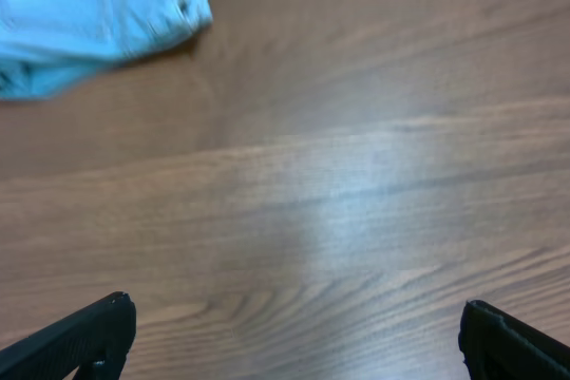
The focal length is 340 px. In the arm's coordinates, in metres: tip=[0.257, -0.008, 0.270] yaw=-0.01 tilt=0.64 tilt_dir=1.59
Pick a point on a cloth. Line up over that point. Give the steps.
Cloth: pixel (39, 42)
Where the gripper would land: (304, 270)
Offset right in the picture ≈ -0.285 m
Offset up in the picture ≈ 0.234 m
Picture right, in the arm's axes = (cos(yaw), sin(yaw)) = (cos(-0.01), sin(-0.01)) = (1.000, -0.010)
Picture up, in the arm's axes = (-sin(yaw), cos(yaw)) = (0.010, 1.000)
Move = offset right * picture right + offset up * picture up = -0.285 * (1.000, -0.010) + 0.234 * (0.010, 1.000) = (-0.283, 0.237) m
Goal = tip + move = (0.257, -0.008) + (-0.283, 0.237) = (-0.026, 0.229) m
Length of the move = sqrt((-0.283)^2 + 0.237^2) = 0.369 m
Already lined up (within 0.02 m)? 0.369 >= 0.02, so no
